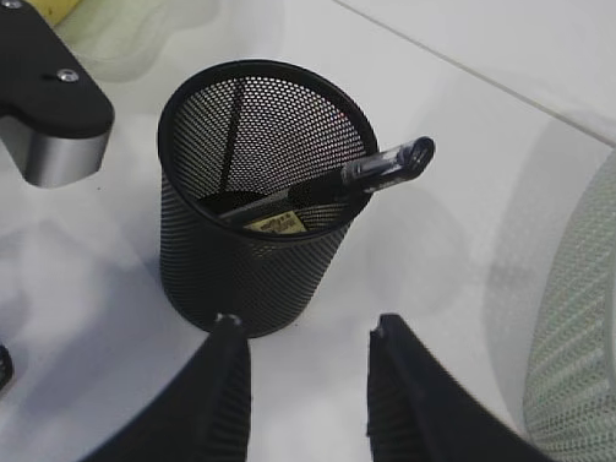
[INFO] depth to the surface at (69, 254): 29.2 cm.
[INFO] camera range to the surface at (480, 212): 35.8 cm.
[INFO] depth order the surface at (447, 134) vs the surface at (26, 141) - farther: The surface at (447, 134).
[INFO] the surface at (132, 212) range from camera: 31.0 cm.
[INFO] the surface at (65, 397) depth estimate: 26.1 cm.
